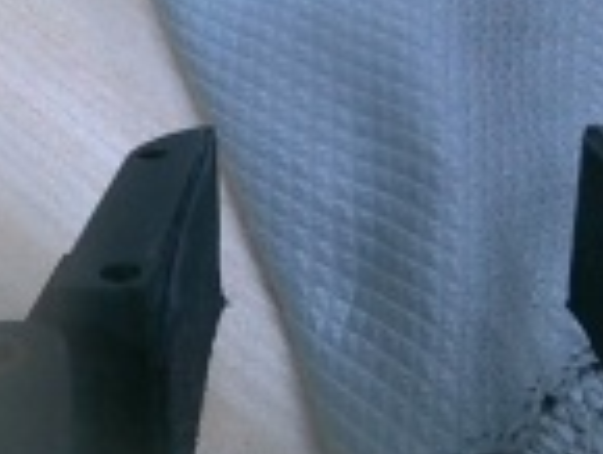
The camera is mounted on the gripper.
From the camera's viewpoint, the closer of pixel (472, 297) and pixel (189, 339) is pixel (189, 339).
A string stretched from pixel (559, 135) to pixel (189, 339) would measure 7 cm.
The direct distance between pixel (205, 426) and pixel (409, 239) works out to 4 cm.
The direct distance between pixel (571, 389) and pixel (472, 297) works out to 2 cm.
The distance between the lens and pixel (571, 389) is 12 cm.
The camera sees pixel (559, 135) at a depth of 13 cm.
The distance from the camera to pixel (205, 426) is 13 cm.
